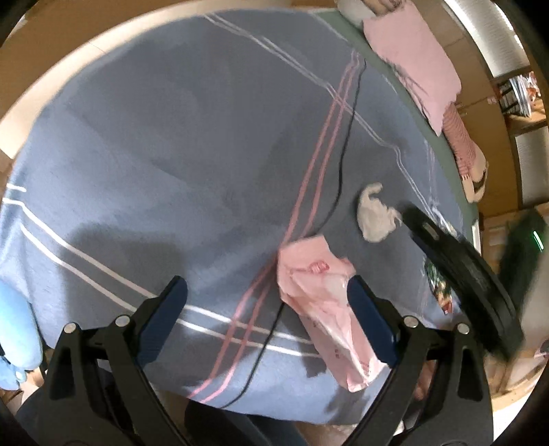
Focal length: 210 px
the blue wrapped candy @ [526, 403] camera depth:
Blue wrapped candy not visible
camera range to the blue striped blanket @ [171, 154]:
14 cm
